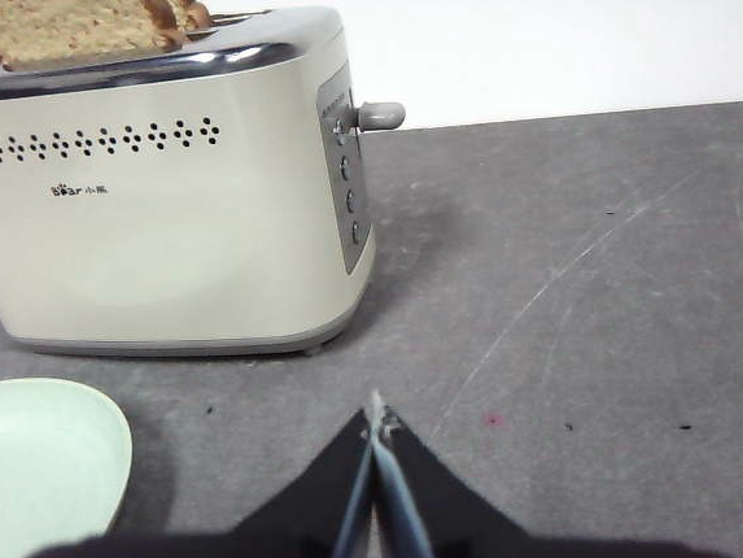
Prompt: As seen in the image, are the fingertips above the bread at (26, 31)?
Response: no

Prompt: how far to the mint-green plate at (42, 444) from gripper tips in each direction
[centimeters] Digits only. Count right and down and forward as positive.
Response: -18.0, 11.1, 15.5

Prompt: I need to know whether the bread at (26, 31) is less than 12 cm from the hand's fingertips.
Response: no

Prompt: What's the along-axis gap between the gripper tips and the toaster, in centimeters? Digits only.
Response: 18.8

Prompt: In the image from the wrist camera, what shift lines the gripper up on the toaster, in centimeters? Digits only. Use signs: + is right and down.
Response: -11.3, -1.5

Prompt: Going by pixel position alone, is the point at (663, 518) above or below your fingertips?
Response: below

